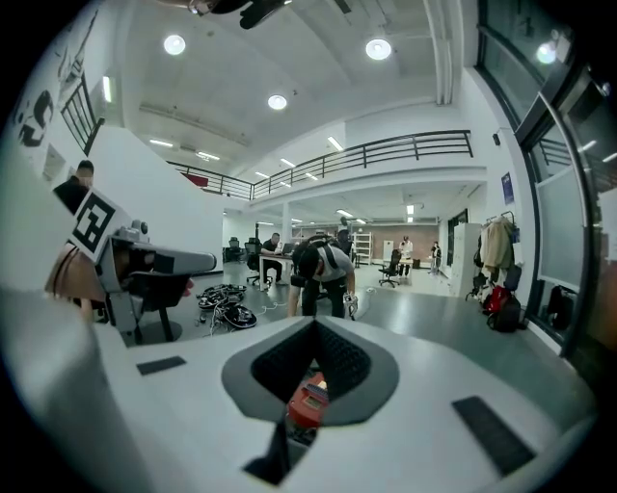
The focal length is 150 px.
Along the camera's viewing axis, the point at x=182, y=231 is two hundred ninety-six centimetres out.
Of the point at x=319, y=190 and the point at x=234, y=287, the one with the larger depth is the point at x=319, y=190.
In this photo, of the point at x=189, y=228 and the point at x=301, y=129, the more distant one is the point at x=301, y=129.
